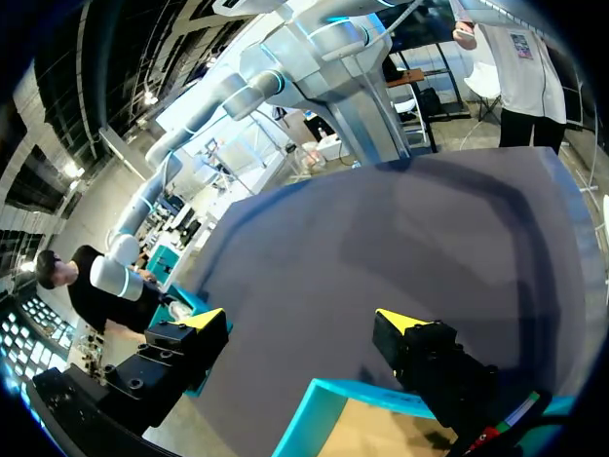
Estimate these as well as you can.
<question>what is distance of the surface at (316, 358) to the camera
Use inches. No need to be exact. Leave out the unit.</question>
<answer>14</answer>
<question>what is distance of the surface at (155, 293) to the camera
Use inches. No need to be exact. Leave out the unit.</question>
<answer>23</answer>
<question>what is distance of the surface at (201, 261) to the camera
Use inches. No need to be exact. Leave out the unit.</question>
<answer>40</answer>
